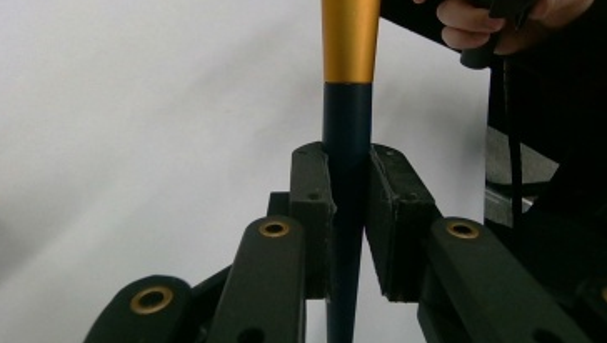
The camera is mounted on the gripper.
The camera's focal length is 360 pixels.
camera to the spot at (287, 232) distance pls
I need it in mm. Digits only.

72

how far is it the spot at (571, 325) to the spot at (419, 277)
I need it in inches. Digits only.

1.4

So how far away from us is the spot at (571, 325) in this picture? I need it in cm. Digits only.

4.8

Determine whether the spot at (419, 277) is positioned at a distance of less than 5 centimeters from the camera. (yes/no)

no

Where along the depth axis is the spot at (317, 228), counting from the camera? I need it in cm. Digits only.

7.6

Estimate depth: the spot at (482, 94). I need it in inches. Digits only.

17.6

